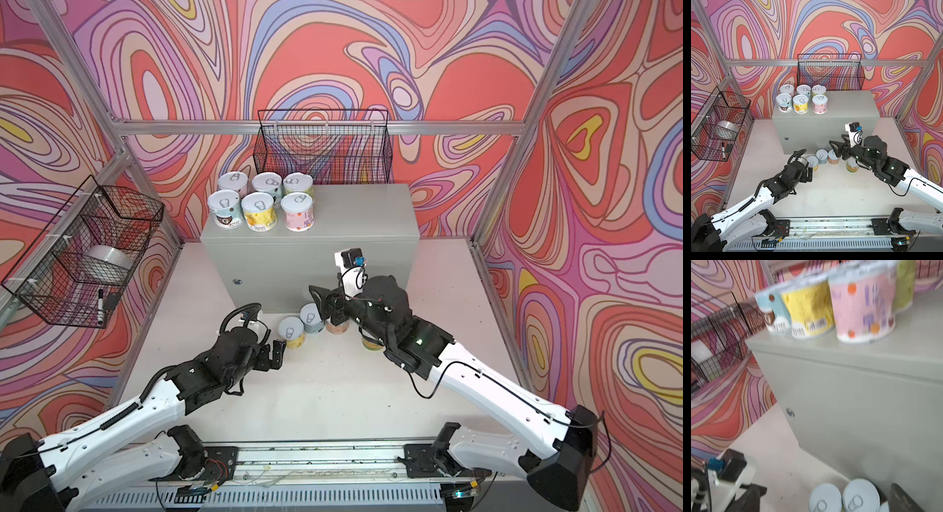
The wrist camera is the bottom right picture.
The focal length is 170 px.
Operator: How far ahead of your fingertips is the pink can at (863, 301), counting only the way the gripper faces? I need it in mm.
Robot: Estimated 139 mm.
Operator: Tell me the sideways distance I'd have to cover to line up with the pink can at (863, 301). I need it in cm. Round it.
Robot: 5 cm right or so.
